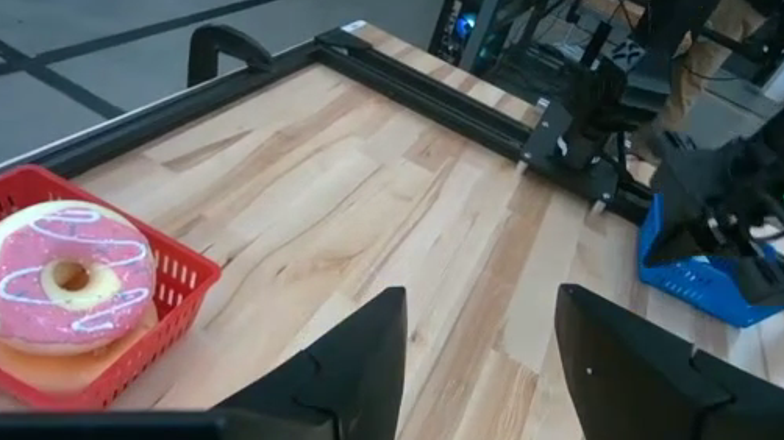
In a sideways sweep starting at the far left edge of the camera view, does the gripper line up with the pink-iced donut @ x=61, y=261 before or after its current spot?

before

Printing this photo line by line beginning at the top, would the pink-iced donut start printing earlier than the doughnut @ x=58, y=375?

yes

